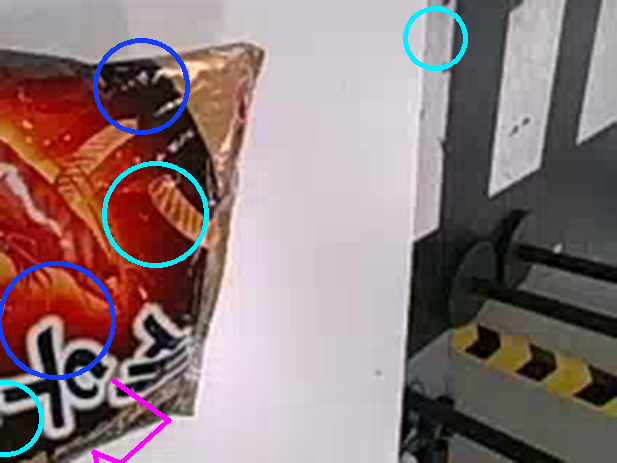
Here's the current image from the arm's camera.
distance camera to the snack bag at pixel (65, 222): 0.2 m.
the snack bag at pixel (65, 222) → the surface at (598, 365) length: 2.3 m.
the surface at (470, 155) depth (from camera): 2.2 m.
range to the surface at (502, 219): 2.5 m.
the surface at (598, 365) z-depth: 2.3 m.
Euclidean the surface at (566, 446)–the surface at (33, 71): 2.4 m.
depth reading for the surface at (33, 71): 0.2 m.
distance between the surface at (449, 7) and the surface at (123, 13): 1.8 m.
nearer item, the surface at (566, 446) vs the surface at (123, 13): The surface at (123, 13).
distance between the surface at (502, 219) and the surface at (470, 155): 0.4 m.
